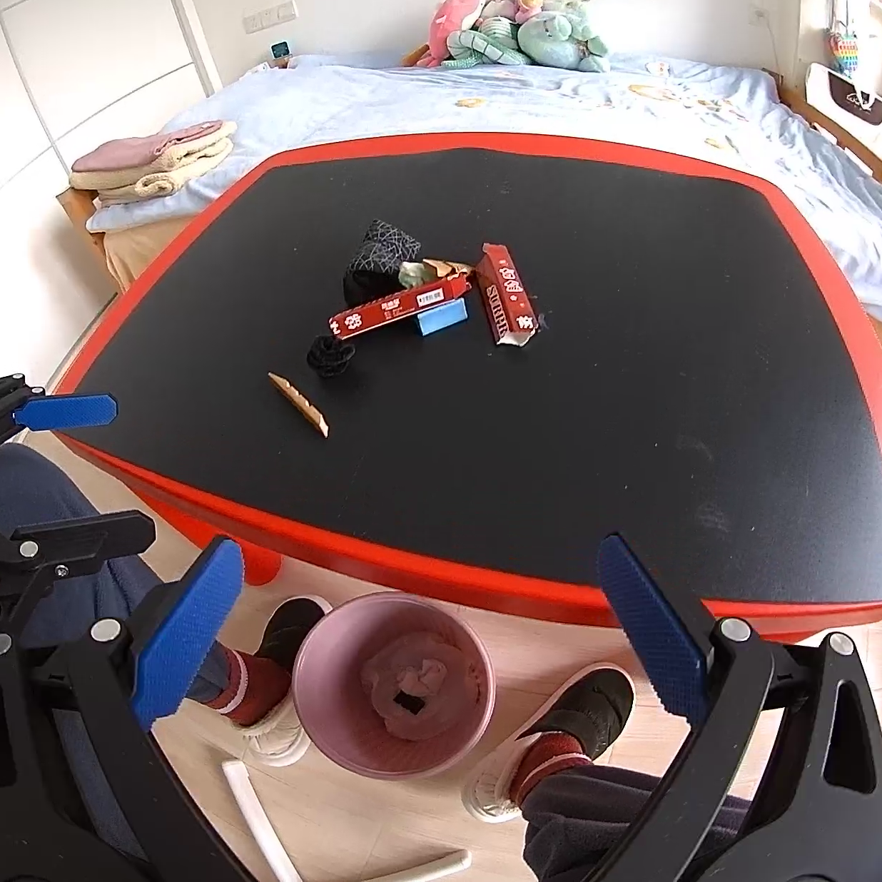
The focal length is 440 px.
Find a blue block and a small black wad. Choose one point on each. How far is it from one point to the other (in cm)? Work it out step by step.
Blue block: at (440, 319), depth: about 27.0 cm
Small black wad: at (332, 360), depth: about 25.3 cm
Gap across the image: about 7.0 cm
Depth gap = 27.0 - 25.3 = 1.7 cm
Total distance = sqrt(gap across the image^2 + depth gap^2) = sqrt(7.0^2 + 1.7^2) = 7.2 cm
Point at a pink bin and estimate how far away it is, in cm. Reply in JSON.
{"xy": [395, 682], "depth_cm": 53.2}
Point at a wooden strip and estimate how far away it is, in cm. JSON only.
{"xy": [298, 404], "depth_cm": 24.4}
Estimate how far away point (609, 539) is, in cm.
10.4
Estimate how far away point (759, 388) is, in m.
0.21
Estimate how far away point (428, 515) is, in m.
0.20
